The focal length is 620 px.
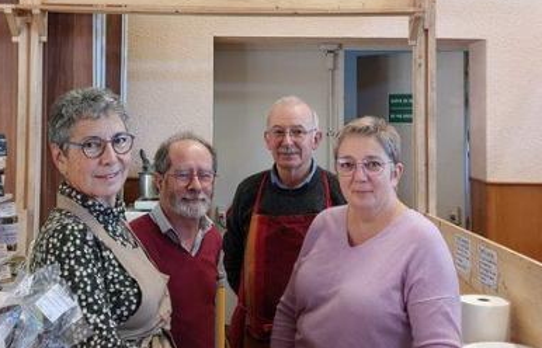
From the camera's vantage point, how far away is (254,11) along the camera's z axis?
312 cm

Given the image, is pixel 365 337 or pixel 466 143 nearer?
pixel 365 337

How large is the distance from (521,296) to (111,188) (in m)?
1.57

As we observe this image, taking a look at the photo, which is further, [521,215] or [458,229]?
[521,215]

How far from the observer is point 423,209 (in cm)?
325

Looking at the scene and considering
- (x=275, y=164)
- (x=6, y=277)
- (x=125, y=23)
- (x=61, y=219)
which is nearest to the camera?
(x=61, y=219)

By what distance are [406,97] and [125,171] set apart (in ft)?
12.5

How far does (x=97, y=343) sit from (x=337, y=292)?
669mm

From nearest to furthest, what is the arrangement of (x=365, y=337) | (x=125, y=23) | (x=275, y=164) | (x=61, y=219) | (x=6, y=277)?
(x=61, y=219) < (x=365, y=337) < (x=275, y=164) < (x=6, y=277) < (x=125, y=23)

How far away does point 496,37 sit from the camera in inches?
187

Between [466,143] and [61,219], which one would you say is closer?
[61,219]

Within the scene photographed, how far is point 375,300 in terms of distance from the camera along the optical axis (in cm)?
155

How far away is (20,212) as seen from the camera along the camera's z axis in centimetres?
322

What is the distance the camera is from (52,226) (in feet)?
4.02

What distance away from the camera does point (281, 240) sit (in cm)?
226

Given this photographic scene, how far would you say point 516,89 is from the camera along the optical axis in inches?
188

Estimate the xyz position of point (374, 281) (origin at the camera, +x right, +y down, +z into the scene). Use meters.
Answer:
(0.25, 0.26, 1.56)

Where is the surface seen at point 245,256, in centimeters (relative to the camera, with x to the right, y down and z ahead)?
(-10, 31, 235)

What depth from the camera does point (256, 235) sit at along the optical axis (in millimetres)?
2286

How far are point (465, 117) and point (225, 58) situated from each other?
1.96 m

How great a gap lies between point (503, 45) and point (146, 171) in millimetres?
2818

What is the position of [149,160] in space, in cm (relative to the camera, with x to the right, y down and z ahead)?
(-87, -10, 439)

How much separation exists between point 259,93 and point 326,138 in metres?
0.64
